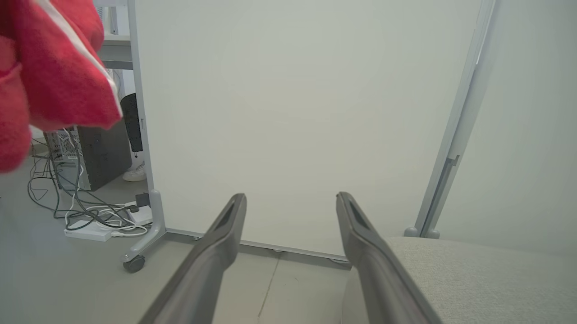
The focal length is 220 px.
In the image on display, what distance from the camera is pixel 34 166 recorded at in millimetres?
1476

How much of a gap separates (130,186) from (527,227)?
1905mm

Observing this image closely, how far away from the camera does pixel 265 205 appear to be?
0.790m

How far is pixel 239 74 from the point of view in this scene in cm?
66.3

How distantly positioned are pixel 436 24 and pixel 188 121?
76.3 centimetres

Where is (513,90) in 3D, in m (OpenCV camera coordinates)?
(0.623, -0.191, 0.585)

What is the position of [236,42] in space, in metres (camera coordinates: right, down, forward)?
(-0.142, -0.335, 0.636)

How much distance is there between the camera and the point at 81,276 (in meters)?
0.697

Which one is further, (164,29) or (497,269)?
(164,29)

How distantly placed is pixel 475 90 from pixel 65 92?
82.4 centimetres

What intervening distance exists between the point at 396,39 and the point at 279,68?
32.3cm

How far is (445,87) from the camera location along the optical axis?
60.7cm

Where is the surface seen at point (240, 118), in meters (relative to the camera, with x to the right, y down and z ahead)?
(-0.146, -0.131, 0.704)

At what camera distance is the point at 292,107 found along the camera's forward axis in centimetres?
67.4

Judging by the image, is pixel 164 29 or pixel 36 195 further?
pixel 36 195

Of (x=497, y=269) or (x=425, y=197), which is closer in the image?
(x=497, y=269)

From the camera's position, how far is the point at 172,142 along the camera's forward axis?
0.759m

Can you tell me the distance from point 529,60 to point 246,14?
76.9 cm

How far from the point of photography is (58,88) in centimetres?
10.7

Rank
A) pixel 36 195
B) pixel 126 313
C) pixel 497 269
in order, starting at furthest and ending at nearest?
pixel 36 195 > pixel 126 313 > pixel 497 269

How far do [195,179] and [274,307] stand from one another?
1.603ft

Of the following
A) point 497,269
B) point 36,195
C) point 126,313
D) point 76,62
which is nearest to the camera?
point 76,62

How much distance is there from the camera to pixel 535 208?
0.664 m
